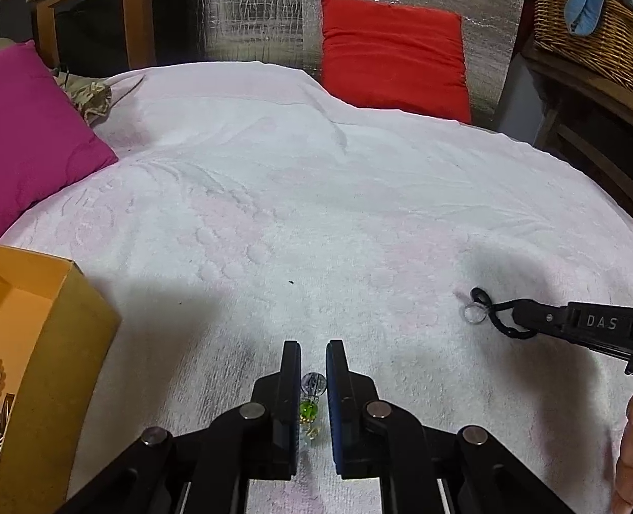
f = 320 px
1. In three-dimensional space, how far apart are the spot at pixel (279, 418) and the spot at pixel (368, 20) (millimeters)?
Just about 925 mm.
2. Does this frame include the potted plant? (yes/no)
No.
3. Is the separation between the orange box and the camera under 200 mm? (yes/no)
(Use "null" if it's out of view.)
Yes.
